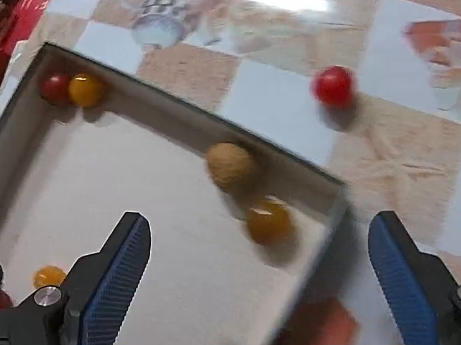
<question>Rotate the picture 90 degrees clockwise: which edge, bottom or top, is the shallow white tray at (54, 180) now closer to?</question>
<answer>top</answer>
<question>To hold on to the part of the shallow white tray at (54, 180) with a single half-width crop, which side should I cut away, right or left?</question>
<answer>right</answer>
